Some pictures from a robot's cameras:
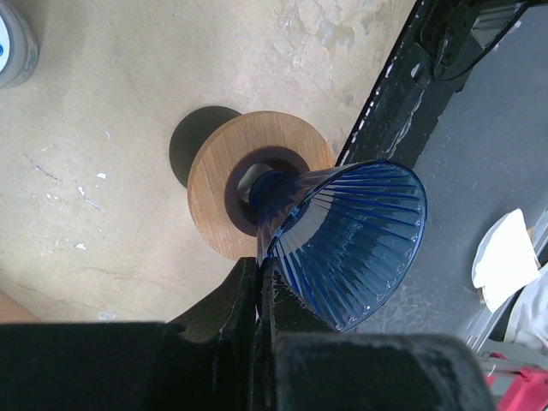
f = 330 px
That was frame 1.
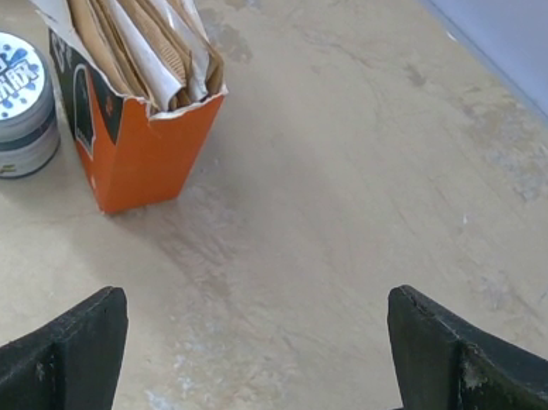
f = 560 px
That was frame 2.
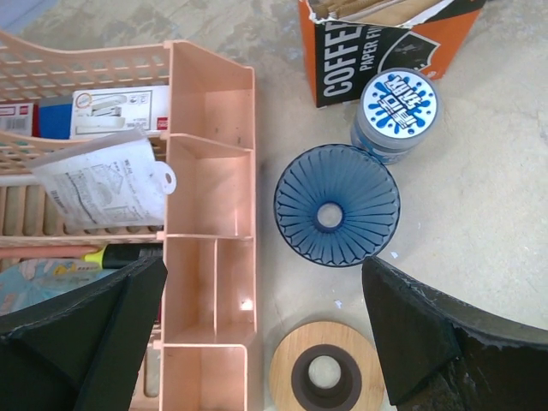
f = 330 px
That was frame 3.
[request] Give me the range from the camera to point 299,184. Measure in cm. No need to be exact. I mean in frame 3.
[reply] 28 cm
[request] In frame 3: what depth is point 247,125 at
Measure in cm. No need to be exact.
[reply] 35 cm
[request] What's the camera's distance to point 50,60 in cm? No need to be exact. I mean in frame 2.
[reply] 41 cm
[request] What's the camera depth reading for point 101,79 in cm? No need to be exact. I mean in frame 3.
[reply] 33 cm
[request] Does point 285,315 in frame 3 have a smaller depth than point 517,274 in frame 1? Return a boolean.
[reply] true
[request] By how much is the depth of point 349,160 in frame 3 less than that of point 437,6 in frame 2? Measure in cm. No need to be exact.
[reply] 28 cm
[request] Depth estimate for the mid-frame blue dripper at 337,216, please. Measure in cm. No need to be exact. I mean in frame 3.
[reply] 33 cm
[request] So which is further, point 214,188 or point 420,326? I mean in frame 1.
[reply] point 420,326
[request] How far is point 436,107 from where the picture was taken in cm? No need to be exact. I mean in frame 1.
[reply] 44 cm
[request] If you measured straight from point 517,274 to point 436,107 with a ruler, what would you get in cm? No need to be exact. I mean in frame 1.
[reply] 40 cm
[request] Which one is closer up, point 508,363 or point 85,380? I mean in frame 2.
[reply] point 508,363
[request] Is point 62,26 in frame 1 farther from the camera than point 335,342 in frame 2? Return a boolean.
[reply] false
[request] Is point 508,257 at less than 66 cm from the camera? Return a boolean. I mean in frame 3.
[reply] true
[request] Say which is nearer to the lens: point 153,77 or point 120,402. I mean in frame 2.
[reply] point 153,77
